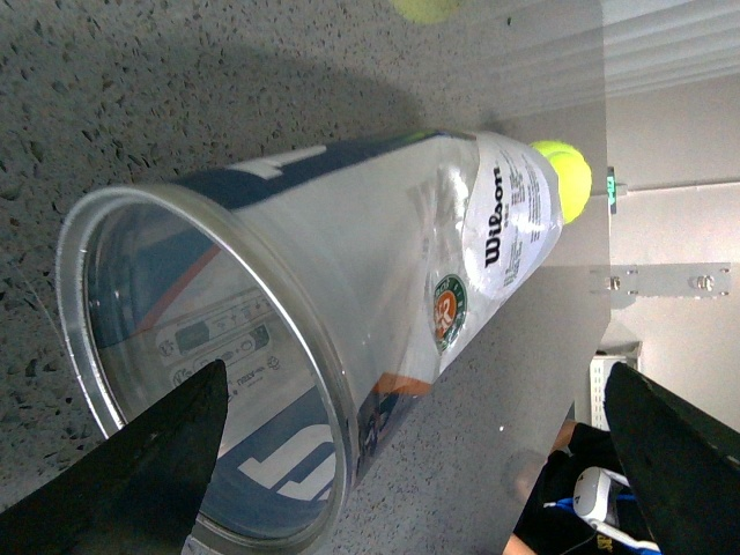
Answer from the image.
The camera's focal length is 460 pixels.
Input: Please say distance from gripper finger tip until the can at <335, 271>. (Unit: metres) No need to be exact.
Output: 0.03 m away.
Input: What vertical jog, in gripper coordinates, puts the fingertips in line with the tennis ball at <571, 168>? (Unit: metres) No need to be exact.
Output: It's 0.02 m down in the gripper's frame.
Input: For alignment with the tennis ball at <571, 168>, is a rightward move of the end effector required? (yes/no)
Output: Yes.
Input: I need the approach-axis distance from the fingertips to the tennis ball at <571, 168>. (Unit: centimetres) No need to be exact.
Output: Estimated 25 cm.
